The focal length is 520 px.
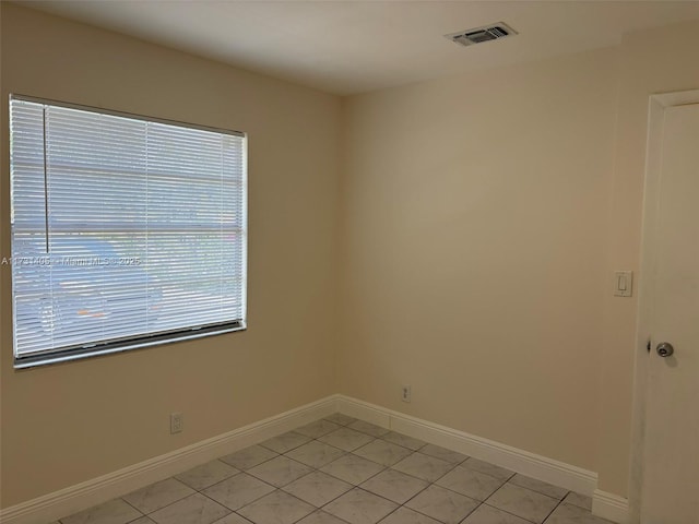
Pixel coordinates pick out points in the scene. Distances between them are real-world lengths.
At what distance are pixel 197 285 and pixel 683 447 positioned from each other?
9.25ft

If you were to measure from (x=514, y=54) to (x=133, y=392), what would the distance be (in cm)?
294

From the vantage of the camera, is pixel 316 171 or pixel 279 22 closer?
pixel 279 22

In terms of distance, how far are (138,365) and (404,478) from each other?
173 cm

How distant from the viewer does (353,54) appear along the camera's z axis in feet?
9.98

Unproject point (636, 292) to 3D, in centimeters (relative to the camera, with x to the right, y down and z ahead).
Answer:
(149, 16, 269)

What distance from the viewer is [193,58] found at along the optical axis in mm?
3117

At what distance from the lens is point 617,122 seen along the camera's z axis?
2.72m

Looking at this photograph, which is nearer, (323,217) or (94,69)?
(94,69)

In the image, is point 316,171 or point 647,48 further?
point 316,171

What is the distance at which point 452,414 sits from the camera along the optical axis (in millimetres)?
3588

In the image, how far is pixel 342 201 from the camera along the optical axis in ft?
13.7

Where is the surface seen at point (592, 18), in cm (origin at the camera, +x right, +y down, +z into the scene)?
(115, -116, 245)

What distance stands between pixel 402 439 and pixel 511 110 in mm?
2386

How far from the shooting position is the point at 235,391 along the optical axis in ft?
11.5

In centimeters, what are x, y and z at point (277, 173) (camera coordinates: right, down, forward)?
(-51, -63, 367)

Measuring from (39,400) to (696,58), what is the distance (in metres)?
3.61

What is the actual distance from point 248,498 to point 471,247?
81.0 inches

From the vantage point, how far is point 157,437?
3078 millimetres

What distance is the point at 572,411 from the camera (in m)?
3.05

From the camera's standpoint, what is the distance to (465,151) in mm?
3436
